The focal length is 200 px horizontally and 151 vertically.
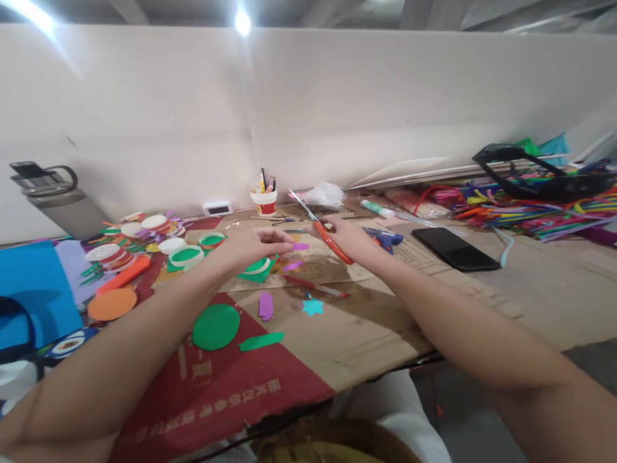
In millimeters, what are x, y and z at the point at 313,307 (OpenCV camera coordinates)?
(7, 154, 316)

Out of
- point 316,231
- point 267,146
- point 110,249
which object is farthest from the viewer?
point 267,146

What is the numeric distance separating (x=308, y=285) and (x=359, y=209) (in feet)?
1.240

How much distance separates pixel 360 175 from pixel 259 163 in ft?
1.100

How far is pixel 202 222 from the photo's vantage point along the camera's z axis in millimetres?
574

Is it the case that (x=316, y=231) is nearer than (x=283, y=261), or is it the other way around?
(x=316, y=231)

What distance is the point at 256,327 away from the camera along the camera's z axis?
28.8 cm

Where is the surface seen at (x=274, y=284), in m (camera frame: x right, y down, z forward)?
(-0.061, 0.123, 0.358)

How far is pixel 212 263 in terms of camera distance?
0.761 feet

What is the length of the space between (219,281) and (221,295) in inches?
4.86

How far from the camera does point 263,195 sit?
53.2 cm

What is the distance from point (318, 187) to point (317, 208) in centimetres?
8.1

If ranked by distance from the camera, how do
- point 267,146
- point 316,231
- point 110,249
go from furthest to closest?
point 267,146
point 110,249
point 316,231

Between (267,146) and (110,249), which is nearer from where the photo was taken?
(110,249)

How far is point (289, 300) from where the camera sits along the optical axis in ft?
1.077

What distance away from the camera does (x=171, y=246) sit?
1.392ft

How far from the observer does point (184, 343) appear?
0.873 feet

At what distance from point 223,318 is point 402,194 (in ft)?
2.181

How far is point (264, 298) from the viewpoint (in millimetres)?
330

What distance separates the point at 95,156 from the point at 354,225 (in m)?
0.603

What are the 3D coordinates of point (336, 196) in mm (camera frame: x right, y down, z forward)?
(76, -130, 574)

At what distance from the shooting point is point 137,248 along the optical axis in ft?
1.479
